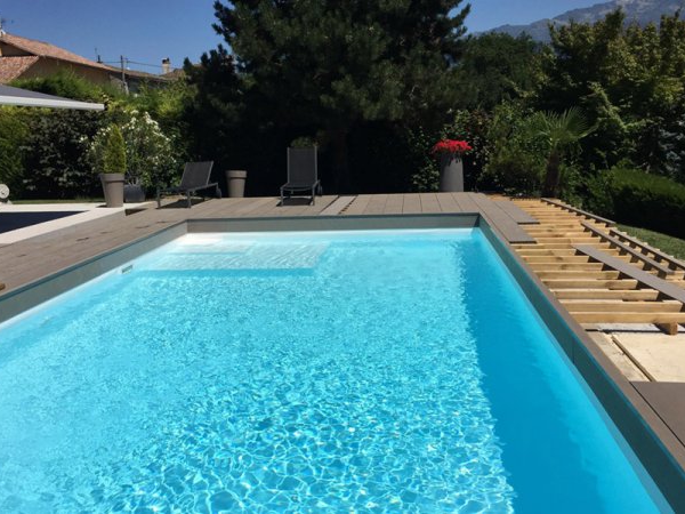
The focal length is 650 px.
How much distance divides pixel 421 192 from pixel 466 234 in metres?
5.33

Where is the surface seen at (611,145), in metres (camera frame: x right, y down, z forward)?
(5.93, -2.46, 14.61)

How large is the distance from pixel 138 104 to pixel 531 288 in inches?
522

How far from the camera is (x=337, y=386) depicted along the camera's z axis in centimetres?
497

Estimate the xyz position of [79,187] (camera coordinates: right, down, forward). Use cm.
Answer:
(-649, -170, 1589)

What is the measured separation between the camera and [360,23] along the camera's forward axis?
14216 millimetres

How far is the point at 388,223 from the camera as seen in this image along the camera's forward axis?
11134 mm

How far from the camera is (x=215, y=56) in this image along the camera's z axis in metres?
15.5

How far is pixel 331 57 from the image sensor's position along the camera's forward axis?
13617mm

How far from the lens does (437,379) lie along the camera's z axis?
5.06m

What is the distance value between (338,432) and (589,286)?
336 cm

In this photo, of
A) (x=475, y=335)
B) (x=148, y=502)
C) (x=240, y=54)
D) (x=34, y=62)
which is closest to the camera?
(x=148, y=502)

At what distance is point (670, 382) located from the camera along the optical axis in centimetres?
399

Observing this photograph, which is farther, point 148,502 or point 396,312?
point 396,312

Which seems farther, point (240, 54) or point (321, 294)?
point (240, 54)

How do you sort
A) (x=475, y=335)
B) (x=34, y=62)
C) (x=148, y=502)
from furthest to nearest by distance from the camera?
1. (x=34, y=62)
2. (x=475, y=335)
3. (x=148, y=502)

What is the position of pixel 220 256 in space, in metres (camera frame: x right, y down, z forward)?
(-1.84, -0.01, 9.83)

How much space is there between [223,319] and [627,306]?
383 centimetres

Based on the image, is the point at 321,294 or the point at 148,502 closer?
the point at 148,502

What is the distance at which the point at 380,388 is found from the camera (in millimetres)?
4911

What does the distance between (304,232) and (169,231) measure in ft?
7.38

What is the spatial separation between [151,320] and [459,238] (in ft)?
18.6

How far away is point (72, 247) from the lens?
877cm
